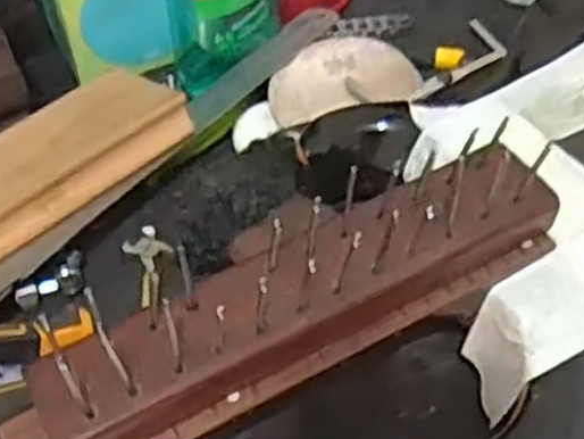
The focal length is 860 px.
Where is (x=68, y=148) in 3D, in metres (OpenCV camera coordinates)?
(-0.130, -0.042, 0.494)

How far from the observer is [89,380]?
0.352 metres

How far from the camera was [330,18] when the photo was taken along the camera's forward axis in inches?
24.25

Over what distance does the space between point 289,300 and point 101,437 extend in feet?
0.322

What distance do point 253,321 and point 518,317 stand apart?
0.421 ft

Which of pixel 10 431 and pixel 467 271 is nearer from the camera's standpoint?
pixel 10 431

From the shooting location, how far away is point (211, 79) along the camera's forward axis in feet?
1.976

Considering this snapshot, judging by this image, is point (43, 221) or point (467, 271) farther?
point (43, 221)

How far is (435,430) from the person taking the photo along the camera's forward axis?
16.95 inches

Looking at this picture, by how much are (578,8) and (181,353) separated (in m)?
0.393

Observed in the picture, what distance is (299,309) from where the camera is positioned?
0.375 m

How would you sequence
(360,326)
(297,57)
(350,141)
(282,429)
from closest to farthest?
(360,326) → (282,429) → (350,141) → (297,57)

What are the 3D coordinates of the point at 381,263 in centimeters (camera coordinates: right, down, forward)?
(4.0, 2.0, 39.0)

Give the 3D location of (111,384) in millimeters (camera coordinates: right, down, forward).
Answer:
(-75, 69, 352)

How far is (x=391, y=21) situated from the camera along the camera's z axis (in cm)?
63.4

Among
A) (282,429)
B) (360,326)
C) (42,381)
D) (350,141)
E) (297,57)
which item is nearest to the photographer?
(42,381)

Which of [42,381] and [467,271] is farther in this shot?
[467,271]

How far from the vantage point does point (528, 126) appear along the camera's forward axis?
0.482 metres

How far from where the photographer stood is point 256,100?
55.8 cm

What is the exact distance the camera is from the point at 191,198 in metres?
0.473

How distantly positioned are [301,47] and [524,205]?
23.5 cm

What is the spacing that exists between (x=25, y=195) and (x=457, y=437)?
10.46 inches

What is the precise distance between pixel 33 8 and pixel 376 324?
1.287 feet
